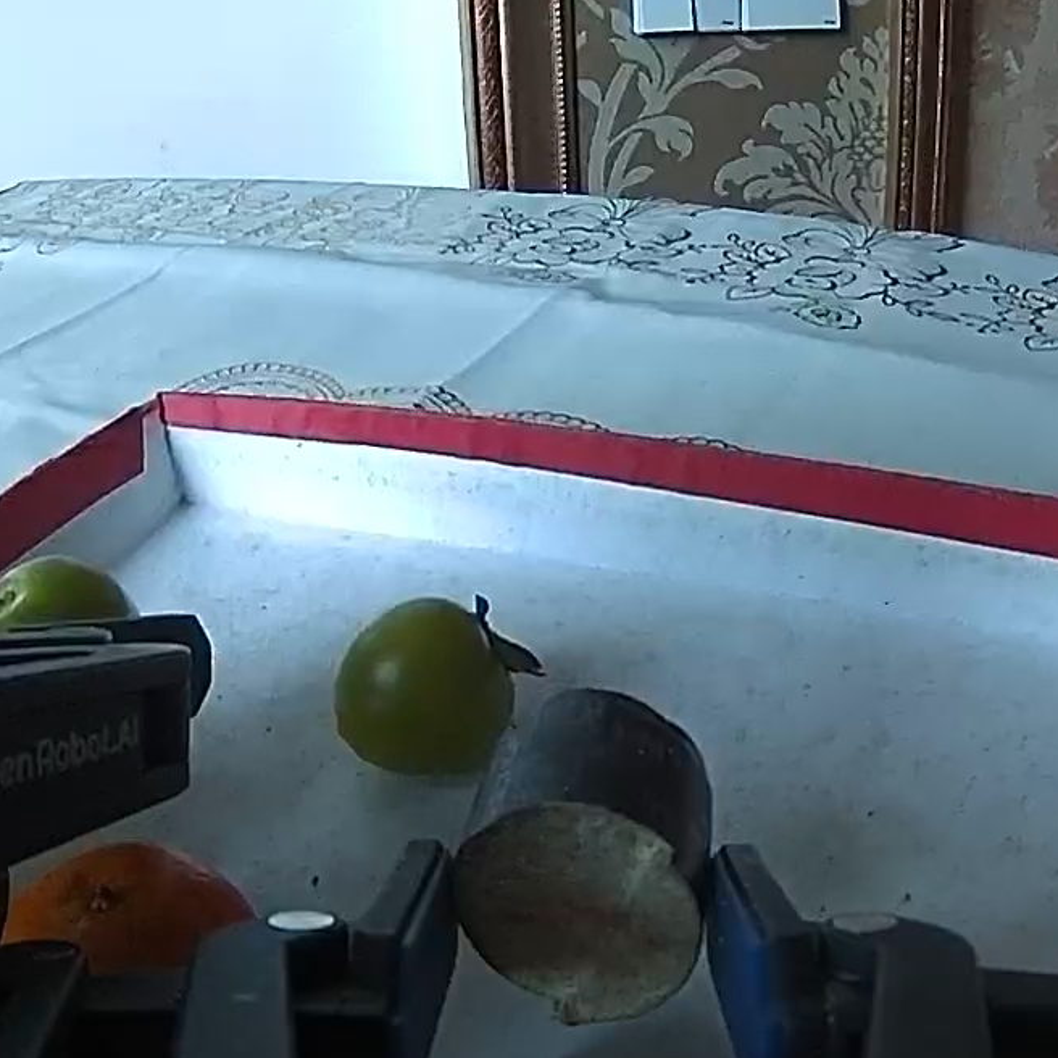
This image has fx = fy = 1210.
From the viewpoint of someone looking back toward the camera, is the loose green tomato at pixel column 423, row 686 right of the dark sugarcane chunk? Answer: yes
If a robot asked for the leftmost of the loose green tomato at pixel column 423, row 686 and the dark sugarcane chunk picked the loose green tomato at pixel column 423, row 686, did it make a mistake? Answer: no
With one ping from a sonar on the camera, would it pick up the echo off the dark sugarcane chunk after the one off the loose green tomato at pixel column 423, row 686? Answer: no
In a re-render with exponential distance fog, which would show weaker contrast, the dark sugarcane chunk or the loose green tomato at pixel column 423, row 686? Answer: the loose green tomato
